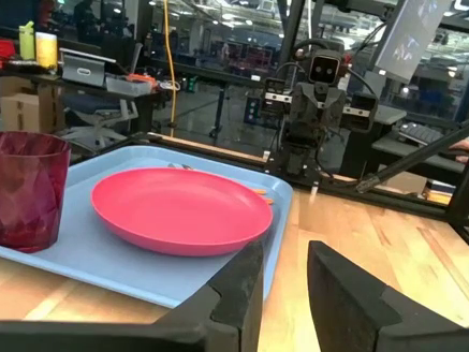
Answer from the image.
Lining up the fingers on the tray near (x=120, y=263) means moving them 16 cm left and 15 cm down.
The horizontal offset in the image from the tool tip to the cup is 25 cm left.
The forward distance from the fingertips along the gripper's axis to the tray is 25 cm.
